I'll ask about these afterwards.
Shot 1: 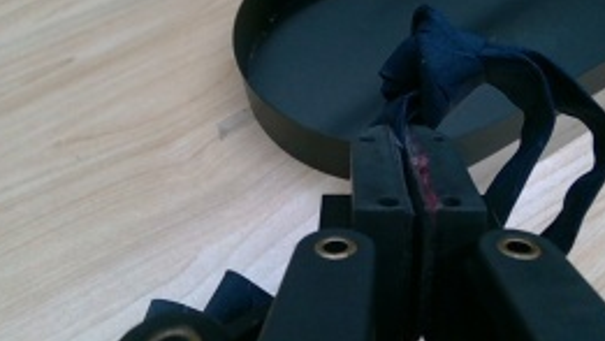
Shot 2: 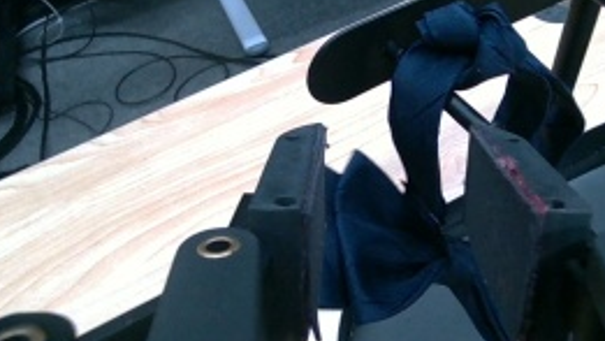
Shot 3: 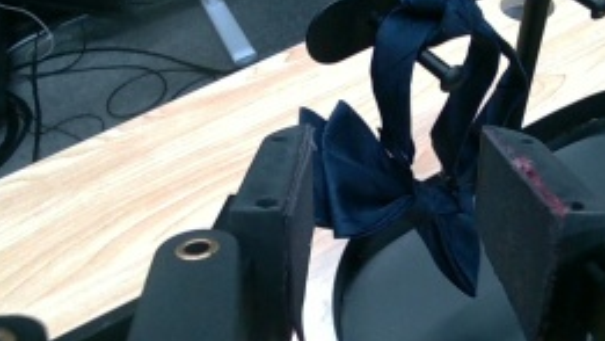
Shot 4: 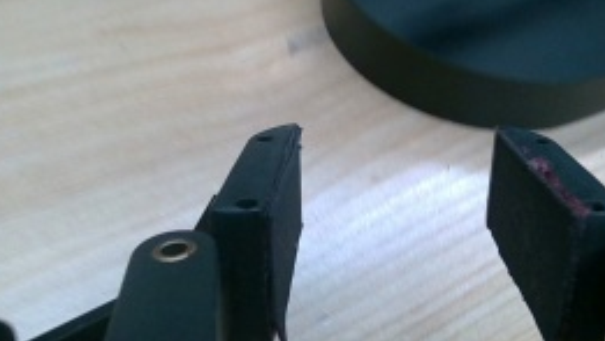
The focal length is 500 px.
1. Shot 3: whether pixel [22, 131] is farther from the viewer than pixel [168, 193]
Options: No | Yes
Yes
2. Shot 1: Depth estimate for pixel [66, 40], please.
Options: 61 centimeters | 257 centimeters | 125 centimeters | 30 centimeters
30 centimeters
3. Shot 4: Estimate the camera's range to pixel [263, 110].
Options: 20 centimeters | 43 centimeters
20 centimeters
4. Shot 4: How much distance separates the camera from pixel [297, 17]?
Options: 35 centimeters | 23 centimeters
23 centimeters
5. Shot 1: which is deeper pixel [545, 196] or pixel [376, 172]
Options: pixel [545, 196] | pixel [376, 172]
pixel [545, 196]
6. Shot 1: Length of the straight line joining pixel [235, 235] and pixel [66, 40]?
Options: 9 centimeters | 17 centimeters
17 centimeters
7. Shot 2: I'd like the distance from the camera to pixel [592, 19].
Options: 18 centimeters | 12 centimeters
18 centimeters
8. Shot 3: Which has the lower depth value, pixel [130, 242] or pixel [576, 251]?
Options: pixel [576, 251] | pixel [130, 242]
pixel [576, 251]
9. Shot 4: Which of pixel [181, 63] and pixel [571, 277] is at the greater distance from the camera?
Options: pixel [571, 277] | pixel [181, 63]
pixel [181, 63]
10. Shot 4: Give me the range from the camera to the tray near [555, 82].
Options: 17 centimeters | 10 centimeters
17 centimeters
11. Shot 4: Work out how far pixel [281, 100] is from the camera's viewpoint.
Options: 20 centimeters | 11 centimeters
20 centimeters
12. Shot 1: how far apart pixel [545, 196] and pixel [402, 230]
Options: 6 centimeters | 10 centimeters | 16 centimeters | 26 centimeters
16 centimeters
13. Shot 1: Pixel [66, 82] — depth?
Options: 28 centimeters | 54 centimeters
28 centimeters
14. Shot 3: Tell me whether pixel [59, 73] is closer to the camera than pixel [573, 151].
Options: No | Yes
No
